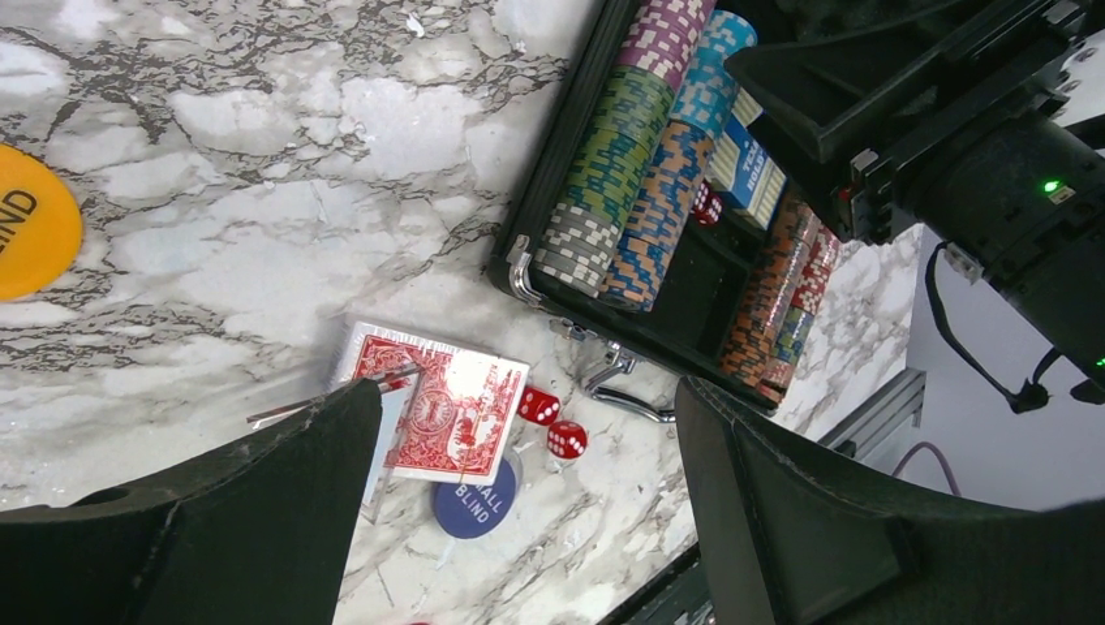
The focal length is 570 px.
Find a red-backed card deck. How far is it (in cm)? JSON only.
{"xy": [454, 426], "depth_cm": 26.5}
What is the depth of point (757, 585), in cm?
9.3
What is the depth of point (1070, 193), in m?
0.203
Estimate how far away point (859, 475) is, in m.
0.082
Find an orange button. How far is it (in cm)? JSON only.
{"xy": [39, 214], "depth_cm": 17.3}
